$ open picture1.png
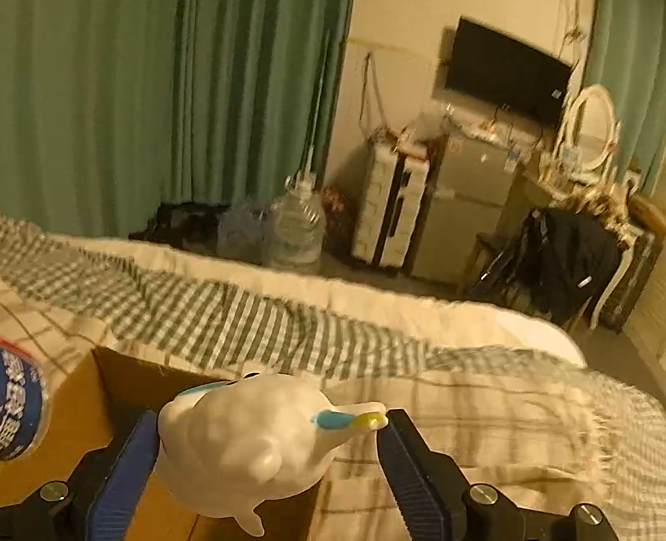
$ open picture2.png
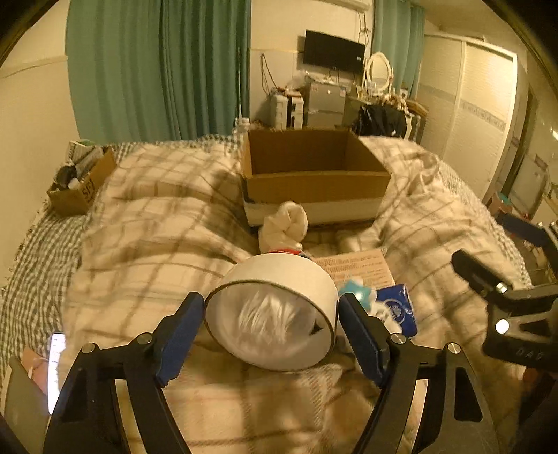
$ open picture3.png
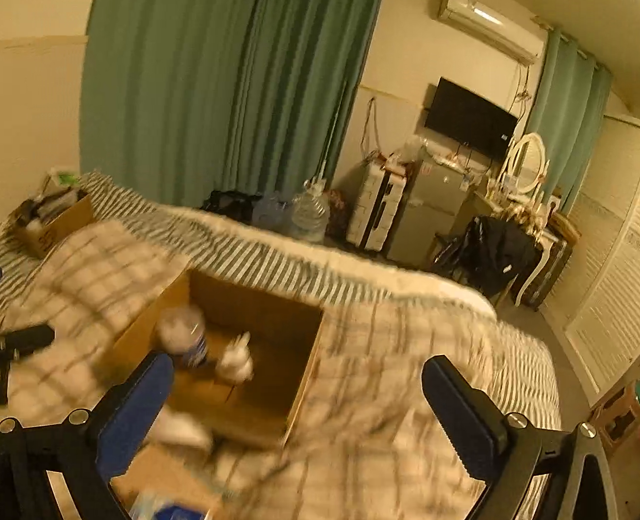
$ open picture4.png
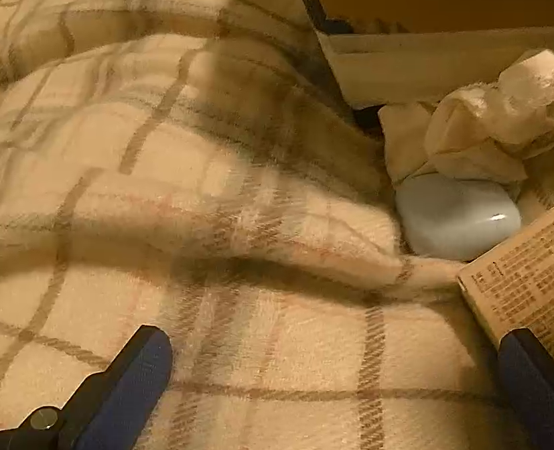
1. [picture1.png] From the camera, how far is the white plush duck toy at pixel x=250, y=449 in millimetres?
92
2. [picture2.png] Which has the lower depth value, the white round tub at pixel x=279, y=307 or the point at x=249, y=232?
white round tub at pixel x=279, y=307
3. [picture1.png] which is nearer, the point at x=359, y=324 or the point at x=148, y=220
point at x=359, y=324
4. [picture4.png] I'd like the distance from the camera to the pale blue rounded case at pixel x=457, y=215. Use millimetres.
145
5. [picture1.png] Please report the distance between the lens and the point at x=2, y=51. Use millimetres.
683
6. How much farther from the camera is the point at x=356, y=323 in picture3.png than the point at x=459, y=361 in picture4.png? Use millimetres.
385
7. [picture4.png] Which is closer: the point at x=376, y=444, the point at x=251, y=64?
point at x=376, y=444
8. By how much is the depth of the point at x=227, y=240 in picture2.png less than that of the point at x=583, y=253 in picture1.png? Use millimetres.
862
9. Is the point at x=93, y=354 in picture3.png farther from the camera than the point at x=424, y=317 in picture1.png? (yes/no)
No
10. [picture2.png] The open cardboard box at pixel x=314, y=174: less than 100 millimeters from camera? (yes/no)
No
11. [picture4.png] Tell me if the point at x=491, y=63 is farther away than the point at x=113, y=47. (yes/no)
No
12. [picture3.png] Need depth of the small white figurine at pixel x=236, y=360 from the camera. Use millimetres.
366
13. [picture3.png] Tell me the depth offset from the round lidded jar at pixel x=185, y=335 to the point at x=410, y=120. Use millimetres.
1679
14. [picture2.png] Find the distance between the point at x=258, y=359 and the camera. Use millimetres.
115
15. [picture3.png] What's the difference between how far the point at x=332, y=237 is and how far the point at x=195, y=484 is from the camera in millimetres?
1963
